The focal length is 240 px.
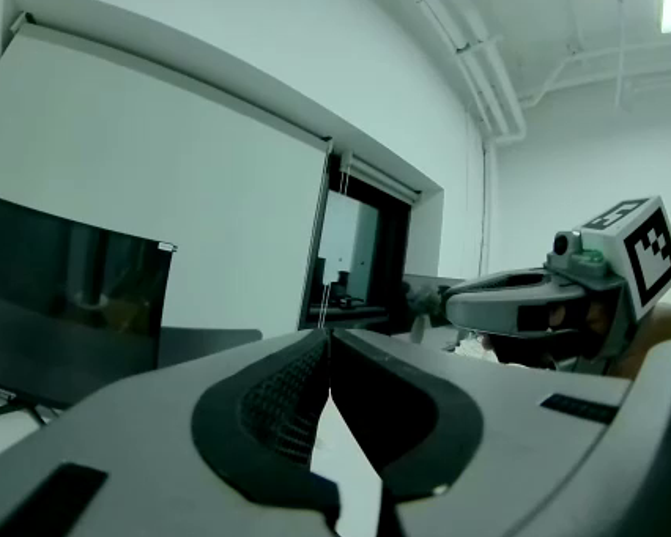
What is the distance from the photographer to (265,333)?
92.4 centimetres

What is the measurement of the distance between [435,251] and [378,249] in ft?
1.256

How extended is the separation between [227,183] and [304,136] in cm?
40.8

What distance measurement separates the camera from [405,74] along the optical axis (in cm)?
112.4

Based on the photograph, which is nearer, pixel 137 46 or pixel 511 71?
pixel 137 46

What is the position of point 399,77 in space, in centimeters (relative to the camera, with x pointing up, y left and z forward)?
(109.8, -39.6, 108.5)

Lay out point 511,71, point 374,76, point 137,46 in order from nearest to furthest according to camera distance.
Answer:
point 137,46, point 374,76, point 511,71

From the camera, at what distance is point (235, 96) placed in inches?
27.05

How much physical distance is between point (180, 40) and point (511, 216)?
3.083m

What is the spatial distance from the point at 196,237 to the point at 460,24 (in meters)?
2.154

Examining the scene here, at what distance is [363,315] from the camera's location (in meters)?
1.486

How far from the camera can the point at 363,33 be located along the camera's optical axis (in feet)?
2.798

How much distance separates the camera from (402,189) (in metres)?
1.474

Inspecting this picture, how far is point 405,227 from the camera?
5.453ft

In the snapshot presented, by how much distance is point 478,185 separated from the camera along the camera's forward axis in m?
2.109

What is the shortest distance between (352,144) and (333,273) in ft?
2.223

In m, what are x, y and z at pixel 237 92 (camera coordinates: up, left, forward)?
(0.635, 0.365, 0.671)

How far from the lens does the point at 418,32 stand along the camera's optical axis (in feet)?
4.028

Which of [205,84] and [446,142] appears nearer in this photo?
[205,84]

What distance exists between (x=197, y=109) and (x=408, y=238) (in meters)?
1.486

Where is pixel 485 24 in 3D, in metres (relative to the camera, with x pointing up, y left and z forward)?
(2.220, -1.514, 1.296)

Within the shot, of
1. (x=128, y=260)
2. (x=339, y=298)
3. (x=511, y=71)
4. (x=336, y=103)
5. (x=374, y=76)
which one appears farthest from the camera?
(x=511, y=71)

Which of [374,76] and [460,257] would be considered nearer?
[374,76]
